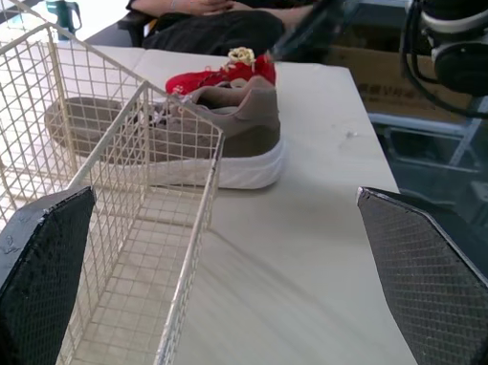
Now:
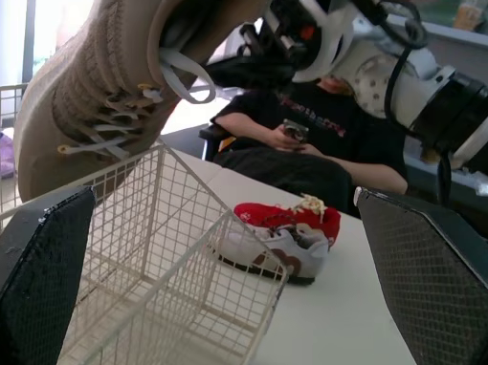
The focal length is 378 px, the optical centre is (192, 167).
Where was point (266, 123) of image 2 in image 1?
out of view
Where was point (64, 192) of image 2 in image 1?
on the gripper
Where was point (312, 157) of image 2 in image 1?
[241, 12]
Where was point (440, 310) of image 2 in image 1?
on the gripper
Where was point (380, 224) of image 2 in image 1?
on the gripper
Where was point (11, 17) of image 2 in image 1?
out of view
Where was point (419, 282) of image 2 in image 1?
on the gripper
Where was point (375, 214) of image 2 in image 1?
on the gripper
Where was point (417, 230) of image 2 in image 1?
on the gripper
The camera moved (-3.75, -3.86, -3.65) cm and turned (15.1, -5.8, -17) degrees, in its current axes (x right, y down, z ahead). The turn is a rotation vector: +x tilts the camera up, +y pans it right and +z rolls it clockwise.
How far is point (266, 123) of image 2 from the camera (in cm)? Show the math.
In image 1: out of view, so can't triangulate
Estimated depth ≈ 126.6 cm
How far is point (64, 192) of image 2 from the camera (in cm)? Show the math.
In image 1: it moves with the camera, so can't triangulate
Estimated depth ≈ 8.9 cm
